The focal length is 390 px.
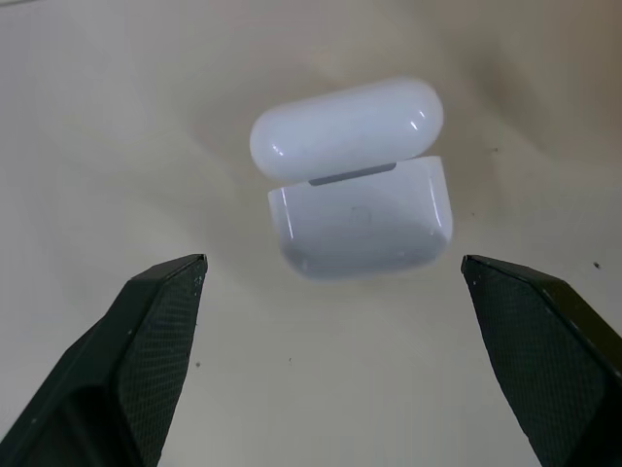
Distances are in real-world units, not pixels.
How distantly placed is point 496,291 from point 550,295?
0.015m

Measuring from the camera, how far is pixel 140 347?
0.206ft

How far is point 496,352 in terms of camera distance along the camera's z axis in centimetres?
8.4

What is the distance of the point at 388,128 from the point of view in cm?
8.7

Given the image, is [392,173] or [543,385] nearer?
[543,385]

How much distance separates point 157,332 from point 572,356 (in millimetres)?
71

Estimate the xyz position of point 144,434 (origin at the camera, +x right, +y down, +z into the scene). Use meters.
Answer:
(-0.028, 0.033, 0.063)

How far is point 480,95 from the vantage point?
116 mm

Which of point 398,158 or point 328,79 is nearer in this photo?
point 398,158

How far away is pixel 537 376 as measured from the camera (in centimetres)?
7.0

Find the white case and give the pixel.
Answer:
(355, 209)

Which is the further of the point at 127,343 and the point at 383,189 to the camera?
the point at 383,189

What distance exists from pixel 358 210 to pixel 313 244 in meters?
0.014

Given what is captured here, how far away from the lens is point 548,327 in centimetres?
6.8

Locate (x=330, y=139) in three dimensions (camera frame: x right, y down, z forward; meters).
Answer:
(0.005, -0.022, 0.089)

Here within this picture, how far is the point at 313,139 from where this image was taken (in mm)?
89

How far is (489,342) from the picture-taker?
87 mm

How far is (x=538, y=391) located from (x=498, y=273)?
25 millimetres
